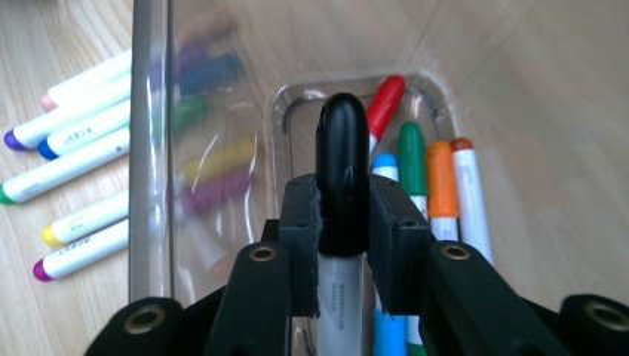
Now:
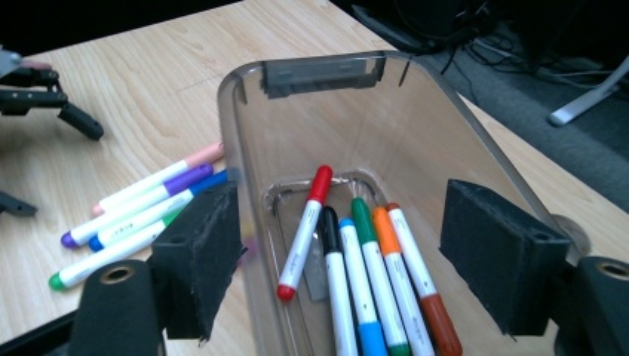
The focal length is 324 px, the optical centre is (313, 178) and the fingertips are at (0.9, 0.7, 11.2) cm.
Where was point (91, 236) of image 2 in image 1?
[40, 139]
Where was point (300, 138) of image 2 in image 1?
[342, 12]
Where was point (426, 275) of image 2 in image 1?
[487, 256]
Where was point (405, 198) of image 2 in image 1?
[484, 127]
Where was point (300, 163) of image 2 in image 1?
[333, 54]
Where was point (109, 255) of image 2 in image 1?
[64, 168]
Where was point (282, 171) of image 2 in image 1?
[306, 64]
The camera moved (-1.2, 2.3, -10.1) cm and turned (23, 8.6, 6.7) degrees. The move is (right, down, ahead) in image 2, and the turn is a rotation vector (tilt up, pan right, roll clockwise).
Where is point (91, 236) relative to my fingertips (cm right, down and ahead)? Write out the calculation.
In image 1: (40, 139)
Lens distortion: small
Corrected for the turn = (40, 139) rotated by (-23, -8.6, -6.7) degrees = (-72, 320)
Shift in x = -72 − 91 = -163 px
Pixels from centre = -72 − 313 = -385 px
Depth = (focal length × move right − pixels from centre × move ahead) / shift = (324 × (-1.2) − (-385) × (-10.1)) / (-163) = (-388.8 − 3888.5) / (-163) = -4277.3 / (-163) = 26.2 cm
Right of the camera ≈ -18.2 cm
Down from the camera ≈ 4.8 cm
From the fingertips = (right, down, depth) − fingertips = (-18.2, 4.8, 26.2) − (0.9, 0.7, 11.2) = (-19.1, 4.1, 15.0) cm
Between the fingers? no
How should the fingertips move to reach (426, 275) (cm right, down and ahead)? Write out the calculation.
In image 1: (487, 256)
Lens distortion: small
Corrected for the turn = (487, 256) rotated by (-23, -8.6, -6.7) degrees = (470, 382)
Shift in y = 382 − 275 = 107 px
Pixels from centre = 382 − 178 = 204 px
Depth = (focal length × move down − pixels from centre × move ahead) / shift = (324 × 2.3 − 204 × (-10.1)) / 107 = (745.2 − (-2060.4)) / 107 = 2805.6 / 107 = 26.2 cm
Right of the camera = (x − centre x) × depth / focal length = (426 − 313) × 26.2 / 324 = 9.1 cm
Down from the camera = (y − centre y) × depth / focal length = (275 − 178) × 26.2 / 324 = 7.8 cm
From the fingertips = (right, down, depth) − fingertips = (9.1, 7.8, 26.2) − (0.9, 0.7, 11.2) = (8.2, 7.1, 15.0) cm
Between the fingers? no
